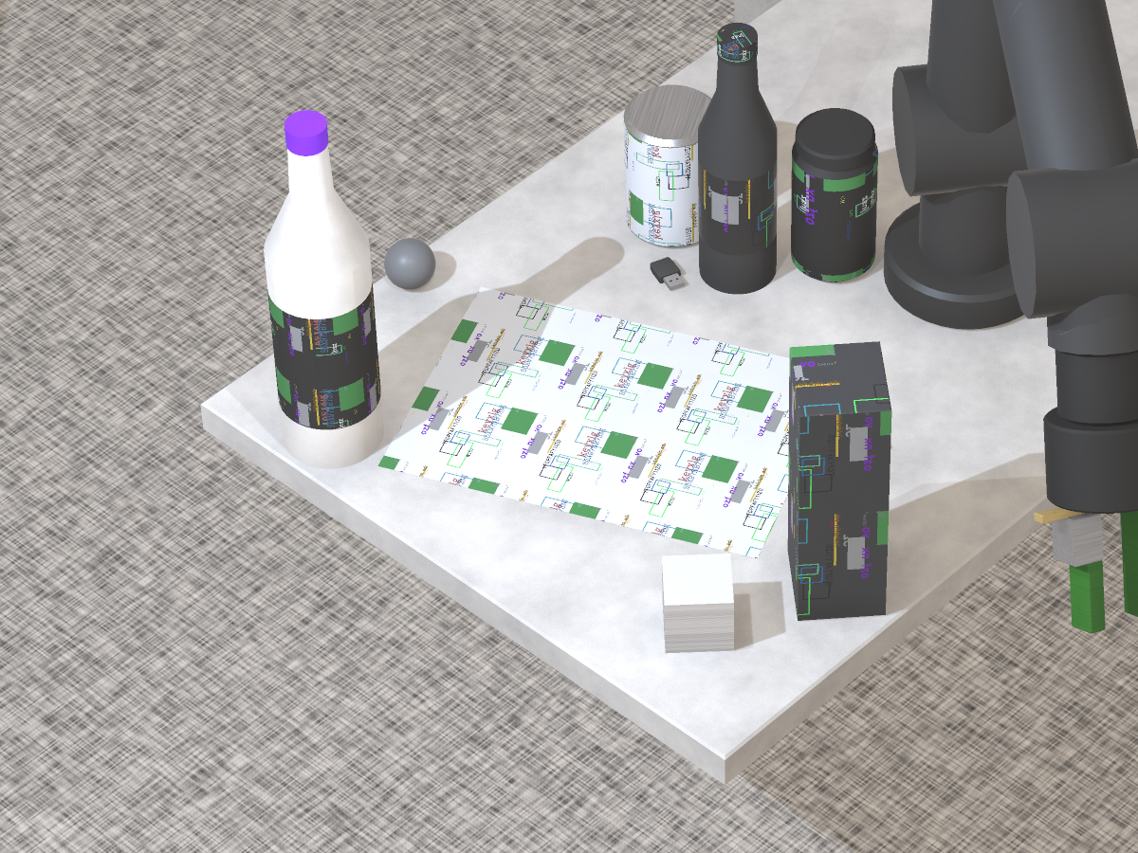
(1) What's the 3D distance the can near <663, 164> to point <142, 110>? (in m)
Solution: 1.57
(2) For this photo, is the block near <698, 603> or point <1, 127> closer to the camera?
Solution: block near <698, 603>
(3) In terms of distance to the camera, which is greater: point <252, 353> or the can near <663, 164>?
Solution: point <252, 353>
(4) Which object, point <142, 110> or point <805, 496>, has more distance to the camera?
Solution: point <142, 110>
